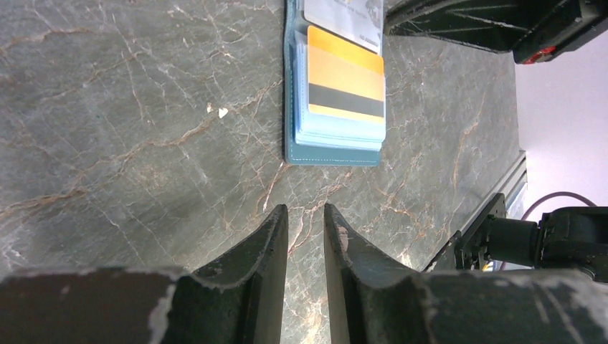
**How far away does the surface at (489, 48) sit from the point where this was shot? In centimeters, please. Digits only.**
19.5

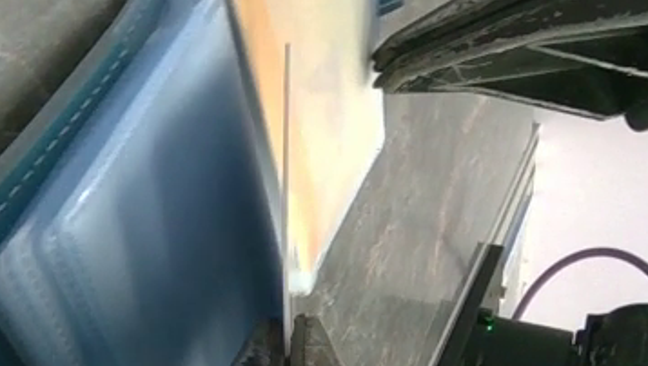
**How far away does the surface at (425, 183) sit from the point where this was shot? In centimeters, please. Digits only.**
34.9

